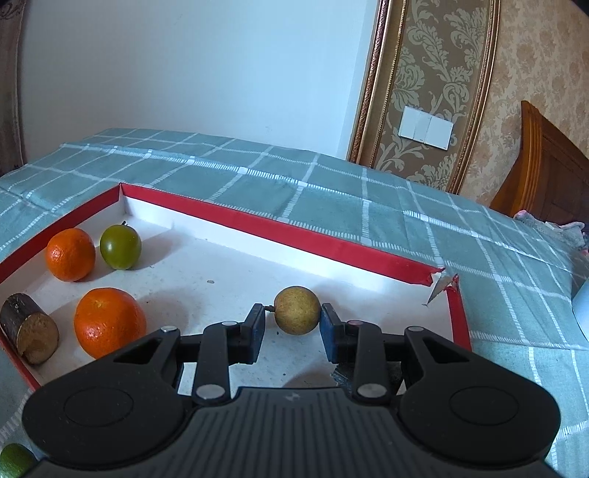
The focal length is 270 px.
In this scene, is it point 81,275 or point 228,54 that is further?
point 228,54

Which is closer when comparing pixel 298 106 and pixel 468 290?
pixel 468 290

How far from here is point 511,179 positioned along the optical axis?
29.55 inches

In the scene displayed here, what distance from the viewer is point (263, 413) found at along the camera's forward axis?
0.161 feet

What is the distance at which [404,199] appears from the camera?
1.324 ft

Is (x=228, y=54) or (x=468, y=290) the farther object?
(x=228, y=54)

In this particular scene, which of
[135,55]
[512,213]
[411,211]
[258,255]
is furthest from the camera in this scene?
[512,213]

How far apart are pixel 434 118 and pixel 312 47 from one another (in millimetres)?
400

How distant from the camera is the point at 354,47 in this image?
62.1 cm

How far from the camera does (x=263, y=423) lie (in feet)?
0.151

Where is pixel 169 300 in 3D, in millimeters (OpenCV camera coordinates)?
(-85, 39, 176)

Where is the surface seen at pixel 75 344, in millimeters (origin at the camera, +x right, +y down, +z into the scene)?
(-139, 64, 126)

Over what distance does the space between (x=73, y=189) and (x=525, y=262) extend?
0.679 meters

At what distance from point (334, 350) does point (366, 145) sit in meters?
0.704

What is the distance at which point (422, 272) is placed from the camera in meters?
0.201

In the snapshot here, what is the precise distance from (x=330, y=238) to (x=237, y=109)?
67.0 cm

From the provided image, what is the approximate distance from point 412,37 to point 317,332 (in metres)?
0.765

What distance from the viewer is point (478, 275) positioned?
264 millimetres

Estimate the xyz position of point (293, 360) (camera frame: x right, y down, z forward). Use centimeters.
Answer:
(0.1, 7.0, 15.6)

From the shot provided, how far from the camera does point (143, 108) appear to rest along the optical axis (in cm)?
69.2

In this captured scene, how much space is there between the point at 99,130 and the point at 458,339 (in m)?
1.047

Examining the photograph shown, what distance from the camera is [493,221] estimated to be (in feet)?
1.386

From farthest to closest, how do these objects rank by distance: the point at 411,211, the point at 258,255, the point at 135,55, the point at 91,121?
1. the point at 91,121
2. the point at 135,55
3. the point at 411,211
4. the point at 258,255
